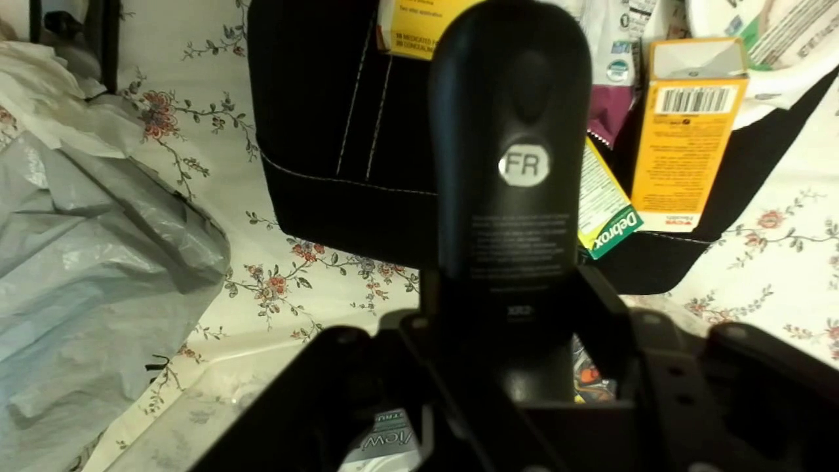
<question>Which is nearer to us in this shot, the barcode or the white sticker at <526, 159>?</question>
<answer>the white sticker</answer>
